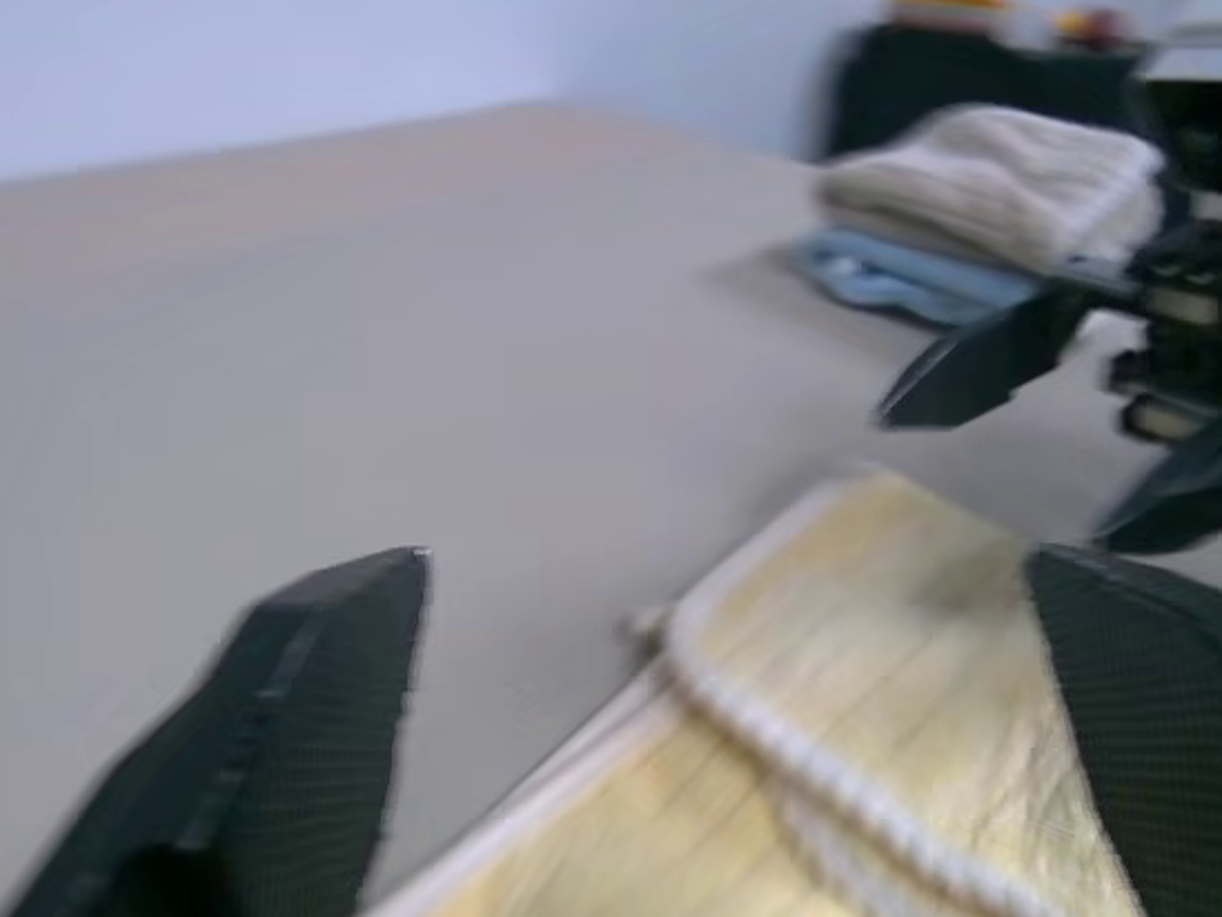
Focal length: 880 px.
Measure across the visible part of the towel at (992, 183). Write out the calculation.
True size ≈ 16.8 cm
Edges: (860, 155), (1158, 219)
Size in pixels = √((1158 - 860)² + (219 - 155)²) = 305 px
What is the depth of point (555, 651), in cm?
24.6
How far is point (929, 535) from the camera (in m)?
0.303
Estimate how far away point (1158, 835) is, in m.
0.076
